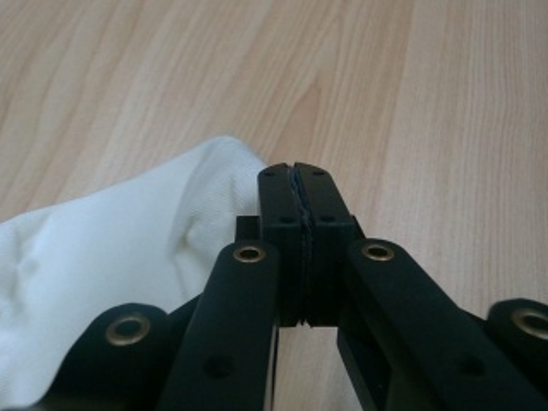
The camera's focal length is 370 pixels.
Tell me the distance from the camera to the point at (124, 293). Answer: 4.8 in
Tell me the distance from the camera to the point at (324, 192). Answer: 3.9 in
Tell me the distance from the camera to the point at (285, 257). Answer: 3.4 in
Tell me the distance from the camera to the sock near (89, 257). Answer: 5.4 in
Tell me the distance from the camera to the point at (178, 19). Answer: 7.8 in
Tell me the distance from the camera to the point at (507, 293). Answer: 5.4 in
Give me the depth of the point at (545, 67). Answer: 7.5 in
